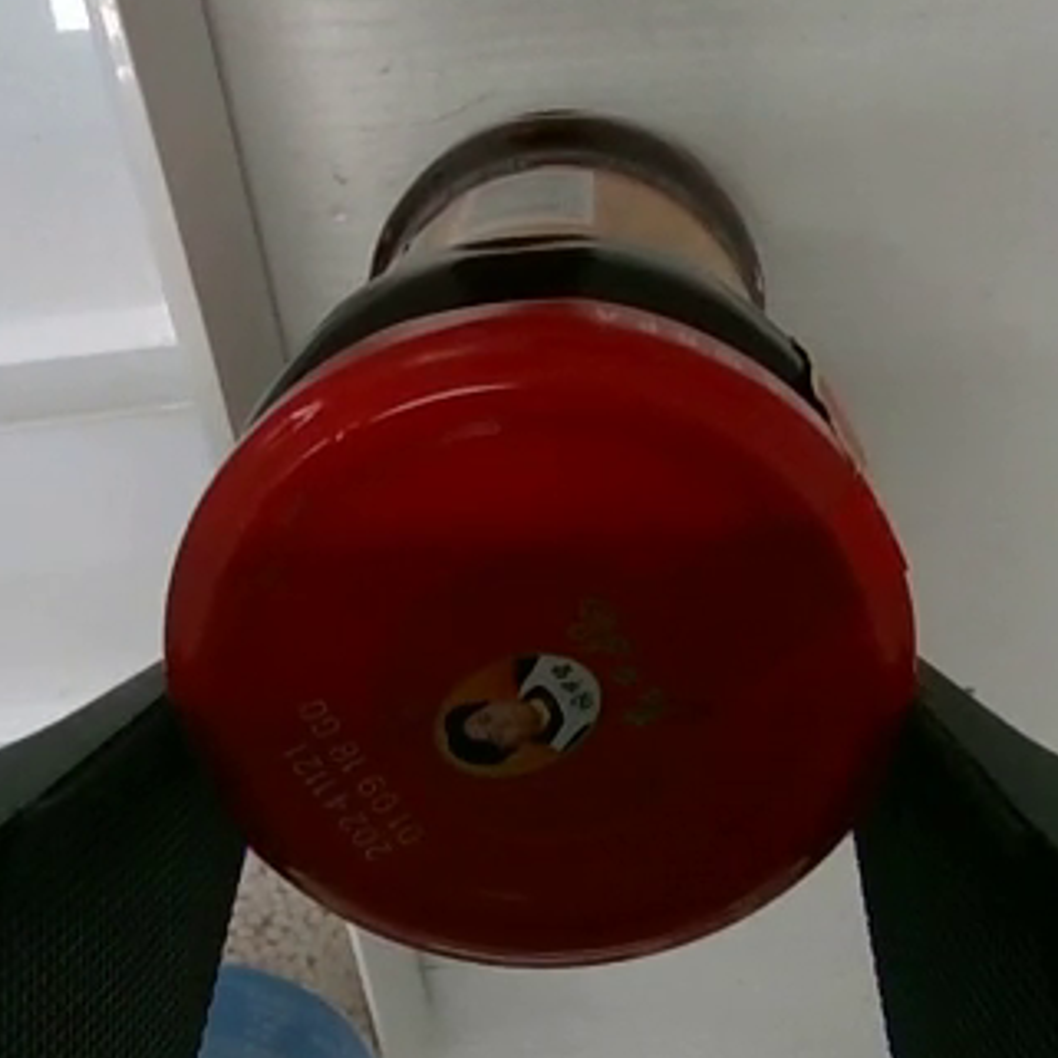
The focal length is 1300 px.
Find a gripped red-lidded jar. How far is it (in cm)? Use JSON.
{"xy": [538, 525], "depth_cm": 10.4}
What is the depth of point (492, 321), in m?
0.10
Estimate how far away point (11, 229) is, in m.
0.22
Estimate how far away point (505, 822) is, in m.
0.12
